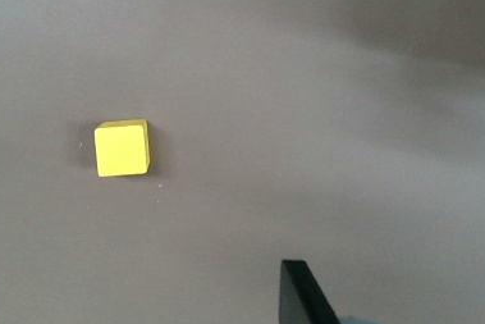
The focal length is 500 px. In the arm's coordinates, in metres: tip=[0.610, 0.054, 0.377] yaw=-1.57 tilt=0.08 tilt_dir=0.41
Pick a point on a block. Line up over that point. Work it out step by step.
Block: pixel (122, 141)
Going straight down, the gripper lands at: (170, 130)
Error right in the picture ≈ -0.046 m
Error up in the picture ≈ -0.004 m
Picture right, in the arm's axes = (cos(yaw), sin(yaw)) = (cos(-1.57), sin(-1.57)) = (0.001, -1.000)
Picture up, in the arm's axes = (-sin(yaw), cos(yaw)) = (1.000, 0.001)
Move = error right × picture right + error up × picture up = -0.046 × (0.001, -1.000) + (-0.004) × (1.000, 0.001) = (-0.004, 0.046) m
Target = tip + move = (0.610, 0.054) + (-0.004, 0.046) = (0.606, 0.100) m
Distance to move = √((-0.004)² + 0.046²) = 0.046 m
Lined up before moving (within 0.02 m)? 0.046 ≥ 0.02, so no
